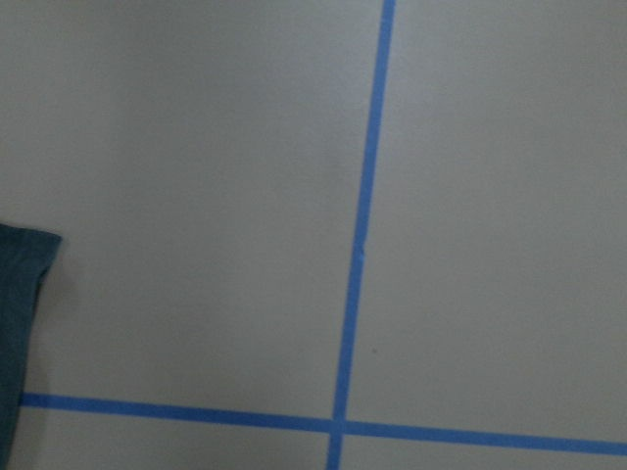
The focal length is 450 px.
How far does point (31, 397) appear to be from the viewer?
30.8cm

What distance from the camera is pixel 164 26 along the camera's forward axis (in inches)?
13.65

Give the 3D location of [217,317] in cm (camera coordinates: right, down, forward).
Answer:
(-7.0, 6.1, 32.7)

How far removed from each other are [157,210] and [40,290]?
97 mm

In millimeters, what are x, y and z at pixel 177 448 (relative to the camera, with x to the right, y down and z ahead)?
(-95, 150, 315)

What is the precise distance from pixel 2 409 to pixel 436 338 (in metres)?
0.30

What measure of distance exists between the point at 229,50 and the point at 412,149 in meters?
0.16

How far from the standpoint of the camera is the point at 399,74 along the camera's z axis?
0.36 meters

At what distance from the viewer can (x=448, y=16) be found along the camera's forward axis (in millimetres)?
368

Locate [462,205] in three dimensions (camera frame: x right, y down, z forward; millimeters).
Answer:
(115, -22, 353)

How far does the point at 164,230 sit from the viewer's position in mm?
330

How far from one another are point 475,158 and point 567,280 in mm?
120

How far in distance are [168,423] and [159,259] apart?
11.5 centimetres

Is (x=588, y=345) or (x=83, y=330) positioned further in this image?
(x=588, y=345)

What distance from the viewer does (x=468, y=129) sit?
35.9 cm

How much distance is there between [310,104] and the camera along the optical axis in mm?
351

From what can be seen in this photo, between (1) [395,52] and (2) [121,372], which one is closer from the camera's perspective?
(2) [121,372]

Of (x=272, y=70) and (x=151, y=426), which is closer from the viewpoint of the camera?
(x=151, y=426)

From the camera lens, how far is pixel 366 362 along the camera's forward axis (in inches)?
13.16

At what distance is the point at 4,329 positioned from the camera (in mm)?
306

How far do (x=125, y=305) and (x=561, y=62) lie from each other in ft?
1.29
